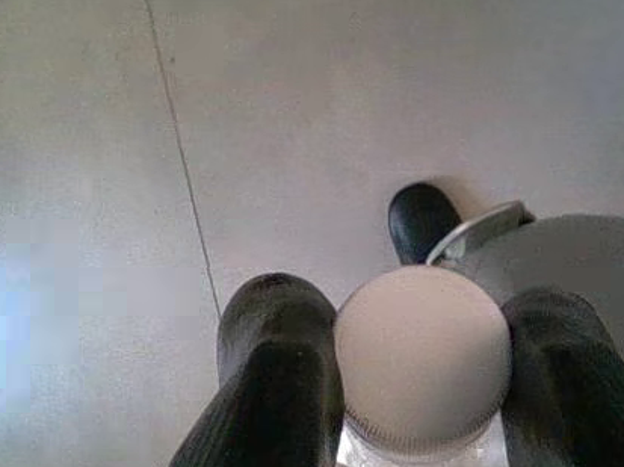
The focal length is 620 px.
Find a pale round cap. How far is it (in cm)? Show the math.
Pixel: (420, 336)
Edge pixels: (409, 266), (440, 447)
Size in the image = sqrt((440 - 409)^2 + (447 - 266)^2) = 184 px
True size ≈ 2.7 cm
Depth = focal length * true size / size in the image = 620 * 2.7 / 184 = 9.1 cm
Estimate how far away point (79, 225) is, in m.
0.673
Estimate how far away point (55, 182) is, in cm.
66.5
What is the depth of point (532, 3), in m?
0.581
